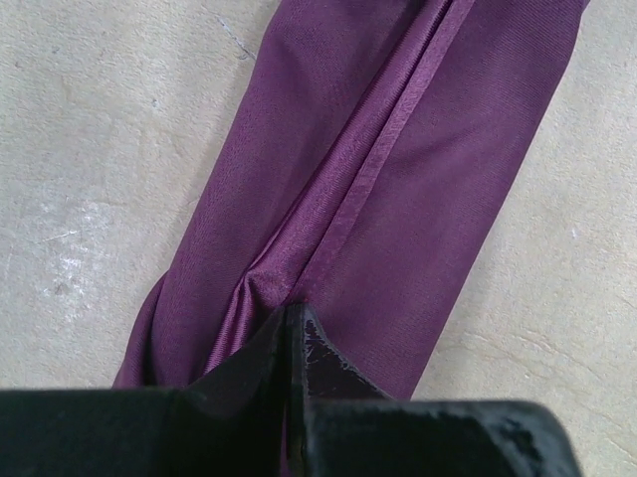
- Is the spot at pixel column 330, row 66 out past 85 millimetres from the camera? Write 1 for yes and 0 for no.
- 1
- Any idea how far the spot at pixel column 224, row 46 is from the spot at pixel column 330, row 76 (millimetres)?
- Somewhere around 36 millimetres.
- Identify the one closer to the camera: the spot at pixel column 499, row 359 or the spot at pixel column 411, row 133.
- Pretty sure it's the spot at pixel column 411, row 133.
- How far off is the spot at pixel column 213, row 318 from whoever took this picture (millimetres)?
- About 148 millimetres from the camera.
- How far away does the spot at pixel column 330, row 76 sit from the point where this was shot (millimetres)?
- Close to 141 millimetres.
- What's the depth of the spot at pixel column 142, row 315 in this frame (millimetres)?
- 145 millimetres.
